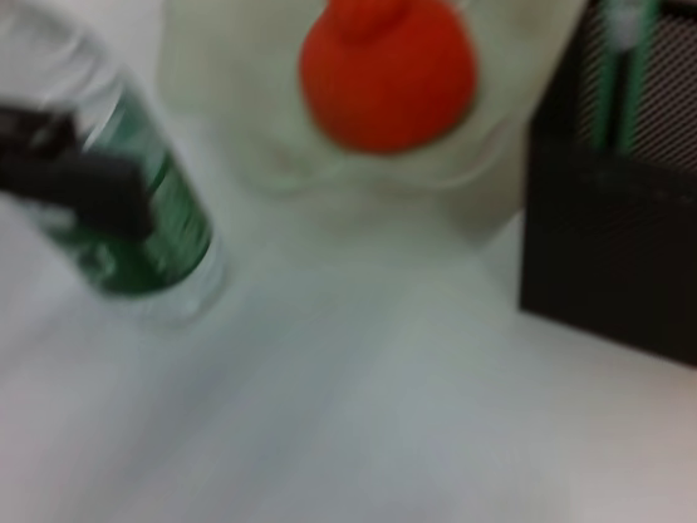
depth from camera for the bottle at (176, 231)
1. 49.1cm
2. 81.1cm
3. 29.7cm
3
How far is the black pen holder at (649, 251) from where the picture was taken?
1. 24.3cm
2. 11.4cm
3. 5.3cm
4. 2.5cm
1
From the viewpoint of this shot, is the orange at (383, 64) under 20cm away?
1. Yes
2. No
2
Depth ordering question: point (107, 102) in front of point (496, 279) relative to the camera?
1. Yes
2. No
1
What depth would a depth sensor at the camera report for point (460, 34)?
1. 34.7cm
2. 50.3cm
1
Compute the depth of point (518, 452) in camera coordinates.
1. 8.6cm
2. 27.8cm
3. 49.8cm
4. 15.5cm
2
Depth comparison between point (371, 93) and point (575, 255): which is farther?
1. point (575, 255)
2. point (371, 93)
2
